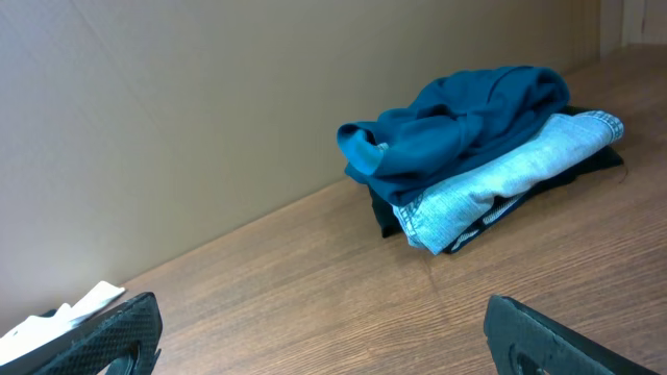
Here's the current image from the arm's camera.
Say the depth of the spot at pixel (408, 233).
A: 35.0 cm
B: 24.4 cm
A
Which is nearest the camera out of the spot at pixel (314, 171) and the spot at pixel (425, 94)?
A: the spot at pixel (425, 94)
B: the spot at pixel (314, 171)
A
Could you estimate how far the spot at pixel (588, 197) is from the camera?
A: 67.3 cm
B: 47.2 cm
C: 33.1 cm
C
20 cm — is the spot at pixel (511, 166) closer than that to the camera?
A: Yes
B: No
B
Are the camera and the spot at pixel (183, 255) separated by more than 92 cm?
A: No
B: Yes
A
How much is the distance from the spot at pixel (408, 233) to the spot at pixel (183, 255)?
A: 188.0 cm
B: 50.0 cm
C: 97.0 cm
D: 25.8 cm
B
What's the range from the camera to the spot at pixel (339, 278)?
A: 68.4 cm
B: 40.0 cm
B
